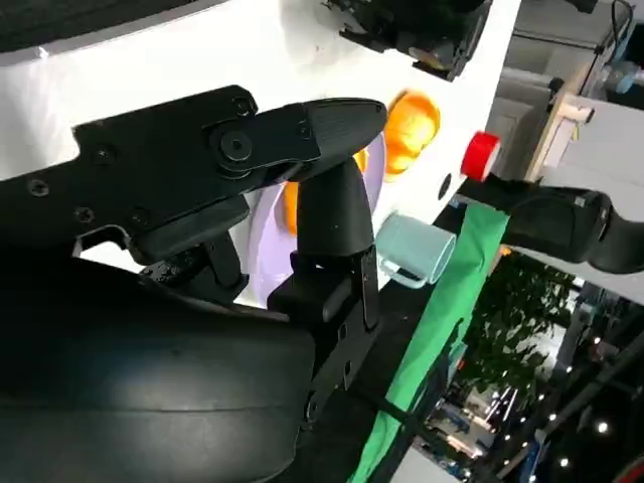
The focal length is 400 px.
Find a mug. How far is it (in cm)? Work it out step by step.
Position in the image: (419, 247)
Edges: (398, 282), (423, 222)
Apparent span = √((423 − 398)² + (282 − 222)²) = 65 px
Real span ≈ 9.4 cm
Depth = focal length × real span / apparent span = 400 × 9.4 / 65 = 57.8 cm
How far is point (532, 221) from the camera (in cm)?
142.5
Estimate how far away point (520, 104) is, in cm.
204.7
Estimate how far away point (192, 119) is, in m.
0.074
